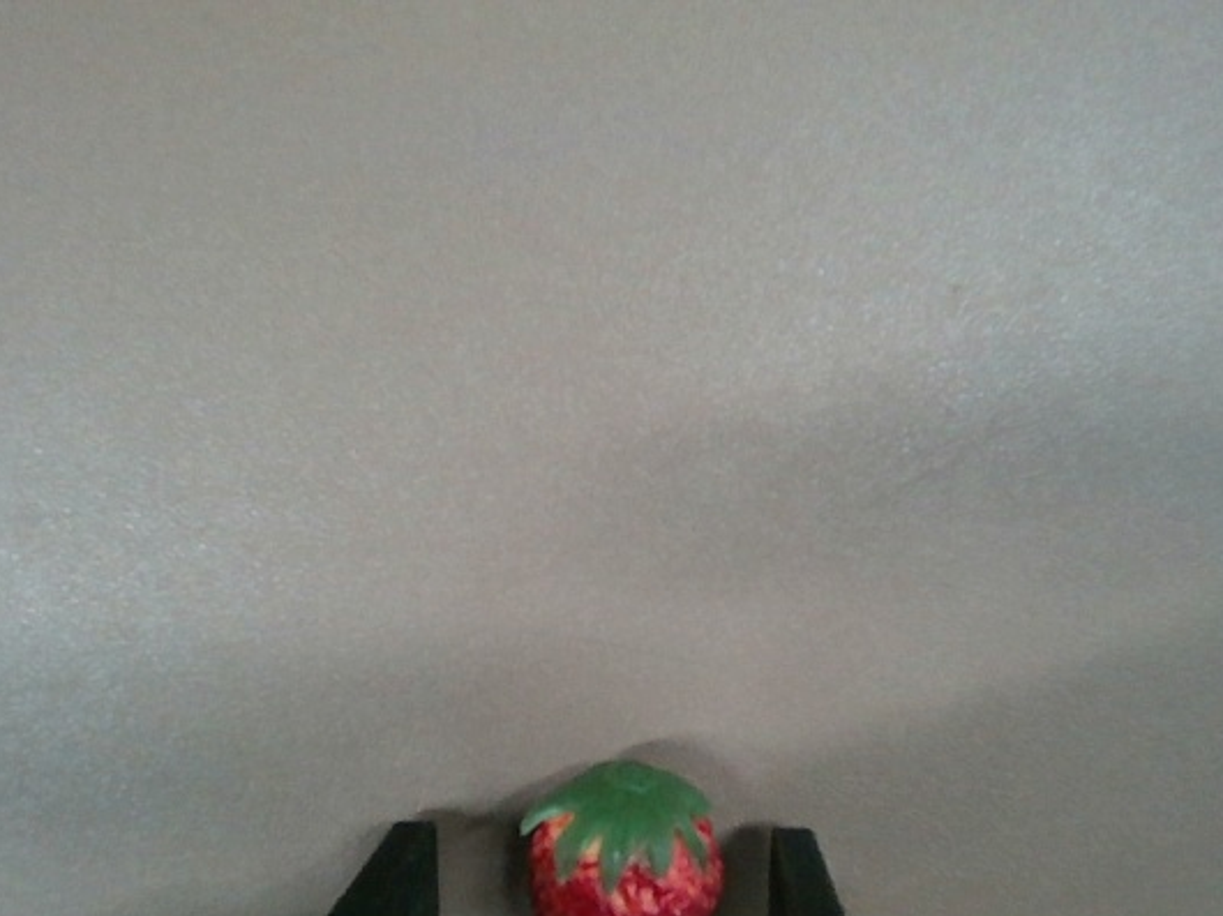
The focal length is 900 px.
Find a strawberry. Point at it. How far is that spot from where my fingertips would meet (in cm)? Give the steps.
Where the fingertips would meet: pixel (601, 901), depth ≈ 16.4 cm
Strawberry: pixel (621, 847), depth ≈ 13.2 cm
Forward = object depth − fingertip depth = 13.2 − 16.4 = -3.2 cm
Right of the fingertips ≈ 0.5 cm
Down from the fingertips ≈ -2.0 cm
Total distance = √(forward² + right² + down²) = √((-3.2)² + 0.5² + (-2.0)²) = 3.8 cm
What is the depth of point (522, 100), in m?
0.148
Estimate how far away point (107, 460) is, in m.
0.146
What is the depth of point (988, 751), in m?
0.159
